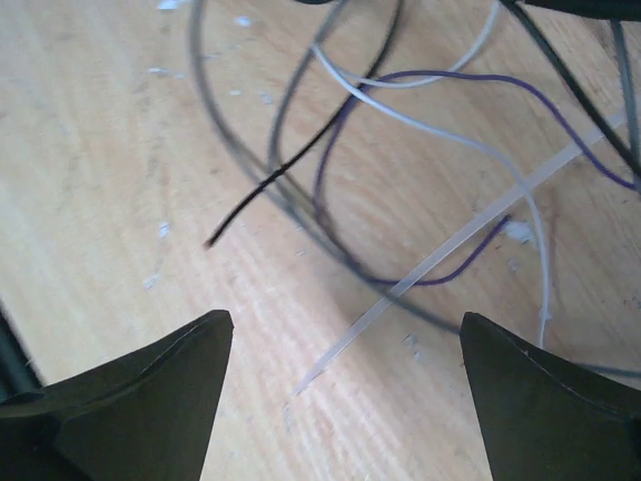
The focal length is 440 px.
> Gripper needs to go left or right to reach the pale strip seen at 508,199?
Horizontally, the pale strip seen at 508,199 is offset from the gripper to the right.
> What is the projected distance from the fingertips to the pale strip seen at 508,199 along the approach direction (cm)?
The forward distance from the fingertips along the tool axis to the pale strip seen at 508,199 is 5 centimetres.
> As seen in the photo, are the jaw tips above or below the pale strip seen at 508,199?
The jaw tips appear below the pale strip seen at 508,199 in the photo.
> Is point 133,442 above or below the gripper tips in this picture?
In the picture, point 133,442 is below the gripper tips.
